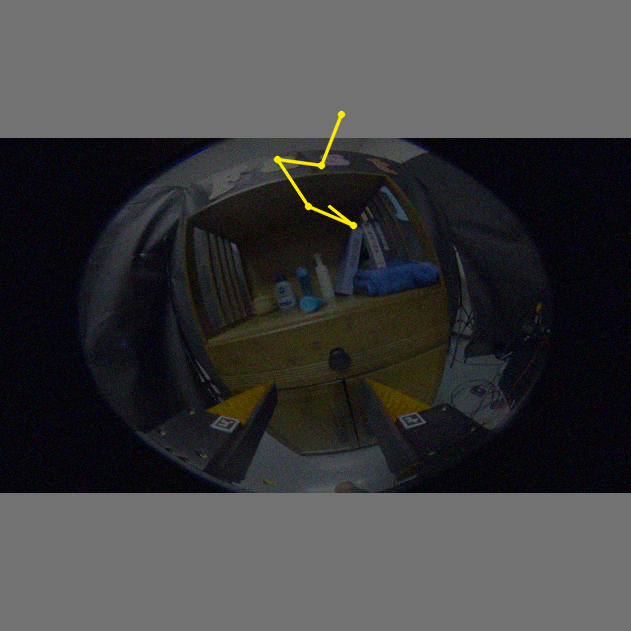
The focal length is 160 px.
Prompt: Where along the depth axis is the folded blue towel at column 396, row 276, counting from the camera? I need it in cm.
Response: 27.6cm

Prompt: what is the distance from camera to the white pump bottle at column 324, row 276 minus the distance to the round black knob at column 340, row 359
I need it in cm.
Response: 29.3cm

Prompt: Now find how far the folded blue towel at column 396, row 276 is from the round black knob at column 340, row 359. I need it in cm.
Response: 20.6cm

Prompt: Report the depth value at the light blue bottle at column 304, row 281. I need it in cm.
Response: 54.5cm

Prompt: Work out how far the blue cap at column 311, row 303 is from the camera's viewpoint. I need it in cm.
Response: 30.1cm

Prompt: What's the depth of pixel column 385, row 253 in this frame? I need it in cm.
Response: 43.0cm

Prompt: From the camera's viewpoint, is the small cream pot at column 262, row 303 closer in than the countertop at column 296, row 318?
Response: nope

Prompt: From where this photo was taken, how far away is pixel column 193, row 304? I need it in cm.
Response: 26.6cm

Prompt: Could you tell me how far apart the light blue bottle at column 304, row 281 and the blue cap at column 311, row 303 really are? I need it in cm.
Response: 27.5cm

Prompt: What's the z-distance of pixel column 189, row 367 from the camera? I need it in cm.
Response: 52.7cm

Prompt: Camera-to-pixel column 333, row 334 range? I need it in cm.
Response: 28.0cm

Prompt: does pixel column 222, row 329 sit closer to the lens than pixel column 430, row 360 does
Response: nope

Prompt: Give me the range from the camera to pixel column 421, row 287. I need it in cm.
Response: 28.0cm

